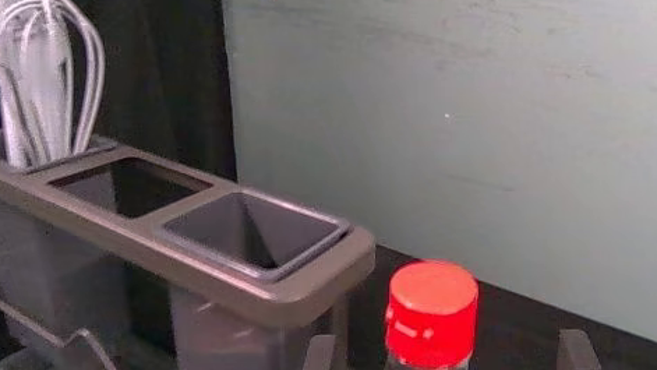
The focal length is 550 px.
the red cap at pixel (431, 310) physical width:
2.7 cm.
